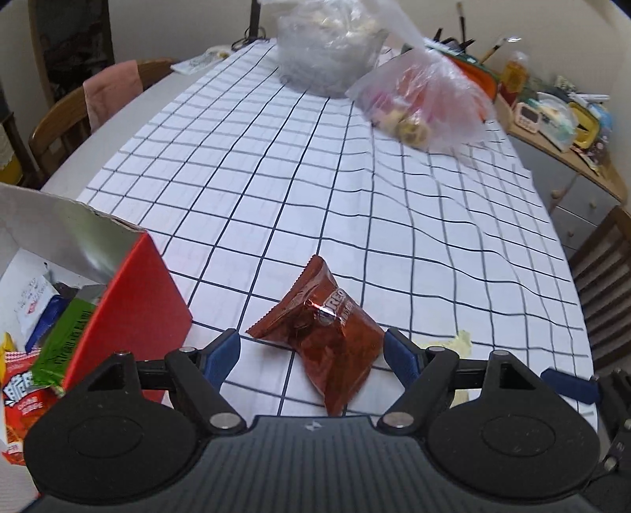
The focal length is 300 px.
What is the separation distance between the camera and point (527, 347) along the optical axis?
239 millimetres

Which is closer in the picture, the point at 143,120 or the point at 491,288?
the point at 491,288

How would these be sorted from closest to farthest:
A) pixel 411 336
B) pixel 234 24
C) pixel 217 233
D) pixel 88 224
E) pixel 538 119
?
pixel 88 224 → pixel 411 336 → pixel 217 233 → pixel 538 119 → pixel 234 24

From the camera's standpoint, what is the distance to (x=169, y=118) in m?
0.40

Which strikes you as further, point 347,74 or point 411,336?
point 347,74

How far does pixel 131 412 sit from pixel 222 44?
3.371 feet

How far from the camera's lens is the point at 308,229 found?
0.29 meters

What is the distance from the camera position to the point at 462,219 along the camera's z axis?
0.34 meters

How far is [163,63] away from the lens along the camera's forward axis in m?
0.56

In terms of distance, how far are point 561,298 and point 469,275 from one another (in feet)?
0.54

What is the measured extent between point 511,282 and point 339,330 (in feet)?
0.77

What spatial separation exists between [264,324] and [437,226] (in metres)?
0.24

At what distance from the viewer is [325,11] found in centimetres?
39.8

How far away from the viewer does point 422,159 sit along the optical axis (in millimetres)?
405

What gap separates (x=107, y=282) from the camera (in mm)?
217

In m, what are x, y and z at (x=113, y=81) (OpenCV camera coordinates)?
(-0.488, -0.443, 0.497)

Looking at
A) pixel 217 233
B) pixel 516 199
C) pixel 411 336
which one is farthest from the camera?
pixel 516 199

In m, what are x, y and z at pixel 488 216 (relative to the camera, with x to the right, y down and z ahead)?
(0.243, -0.063, 0.352)

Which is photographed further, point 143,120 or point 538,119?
point 538,119

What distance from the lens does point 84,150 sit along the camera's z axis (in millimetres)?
344

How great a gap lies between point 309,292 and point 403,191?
0.22 metres

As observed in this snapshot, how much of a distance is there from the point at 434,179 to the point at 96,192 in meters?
0.45

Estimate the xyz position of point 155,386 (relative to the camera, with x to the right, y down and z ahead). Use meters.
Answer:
(-0.056, 0.044, 0.087)
